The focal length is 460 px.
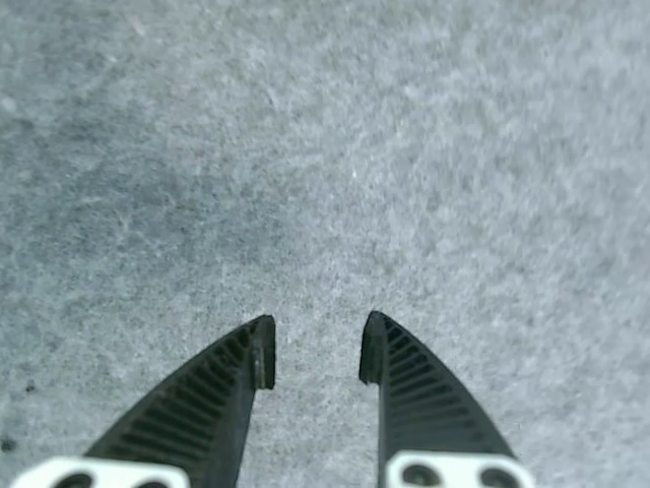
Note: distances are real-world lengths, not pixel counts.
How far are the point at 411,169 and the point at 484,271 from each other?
1.90 inches

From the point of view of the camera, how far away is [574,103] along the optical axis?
0.563ft

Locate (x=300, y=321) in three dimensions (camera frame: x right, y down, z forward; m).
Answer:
(-0.007, 0.032, 0.181)

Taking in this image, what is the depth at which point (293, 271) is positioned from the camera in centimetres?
18.0

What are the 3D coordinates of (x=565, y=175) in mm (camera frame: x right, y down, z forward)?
(92, -24, 173)

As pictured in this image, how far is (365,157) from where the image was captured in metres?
0.176

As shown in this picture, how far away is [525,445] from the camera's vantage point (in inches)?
7.05

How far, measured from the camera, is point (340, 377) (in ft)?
0.596

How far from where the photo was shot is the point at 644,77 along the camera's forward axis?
0.557 ft

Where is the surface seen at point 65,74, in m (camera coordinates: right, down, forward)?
(-0.098, -0.064, 0.180)

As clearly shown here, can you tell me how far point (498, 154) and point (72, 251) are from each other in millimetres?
170

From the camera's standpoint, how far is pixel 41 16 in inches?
7.03

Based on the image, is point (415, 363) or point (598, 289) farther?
point (598, 289)

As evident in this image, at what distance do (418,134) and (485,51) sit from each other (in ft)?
0.127

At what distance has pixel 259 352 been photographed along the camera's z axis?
0.117 meters

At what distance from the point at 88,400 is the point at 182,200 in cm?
9.0

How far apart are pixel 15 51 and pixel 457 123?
173 mm

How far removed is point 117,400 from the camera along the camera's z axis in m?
0.187

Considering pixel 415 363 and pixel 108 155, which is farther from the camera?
pixel 108 155

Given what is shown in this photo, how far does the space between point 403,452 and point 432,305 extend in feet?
0.341
